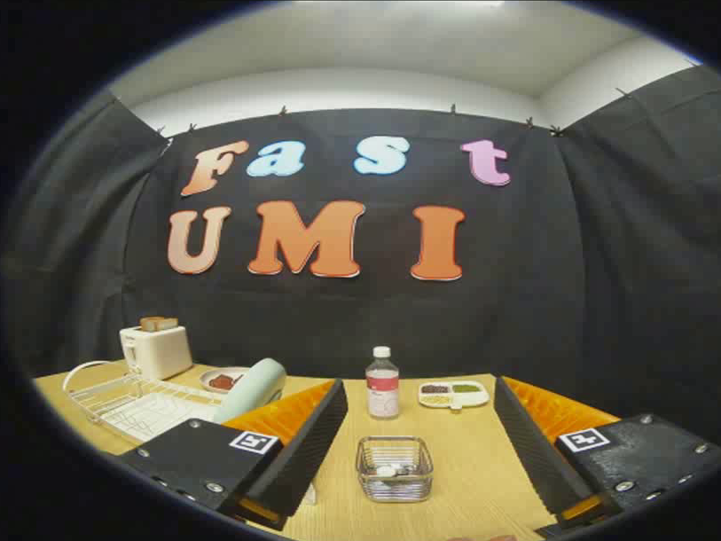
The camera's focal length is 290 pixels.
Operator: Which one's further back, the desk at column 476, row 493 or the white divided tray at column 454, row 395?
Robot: Comparing the desk at column 476, row 493 with the white divided tray at column 454, row 395, the object at greater depth is the white divided tray.
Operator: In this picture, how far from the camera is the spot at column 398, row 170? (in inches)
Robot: The spot at column 398, row 170 is at a depth of 33.5 in.
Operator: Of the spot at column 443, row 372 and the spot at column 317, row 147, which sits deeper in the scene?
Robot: Between the spot at column 443, row 372 and the spot at column 317, row 147, the more distant from the lens is the spot at column 317, row 147.
